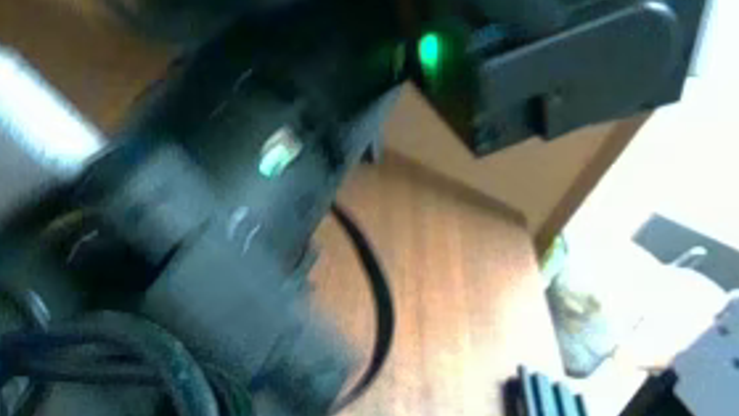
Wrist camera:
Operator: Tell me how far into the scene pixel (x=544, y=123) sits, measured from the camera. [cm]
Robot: 22.3
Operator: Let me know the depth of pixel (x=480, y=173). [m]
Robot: 1.035
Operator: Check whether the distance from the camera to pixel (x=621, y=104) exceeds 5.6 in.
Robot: yes
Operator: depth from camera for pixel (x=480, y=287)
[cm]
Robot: 84.3
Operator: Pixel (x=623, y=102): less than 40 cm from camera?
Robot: yes
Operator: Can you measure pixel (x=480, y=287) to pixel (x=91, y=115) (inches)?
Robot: 15.8
